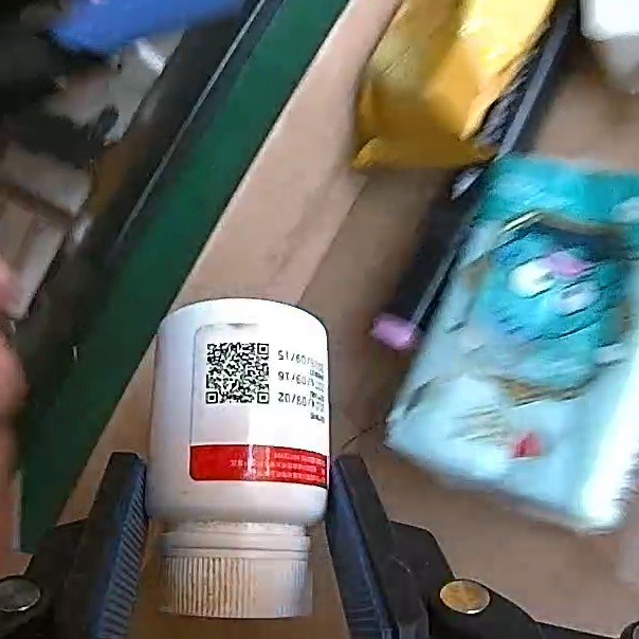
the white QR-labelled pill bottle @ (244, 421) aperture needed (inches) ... 1.2
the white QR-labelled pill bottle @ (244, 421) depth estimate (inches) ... 4.2
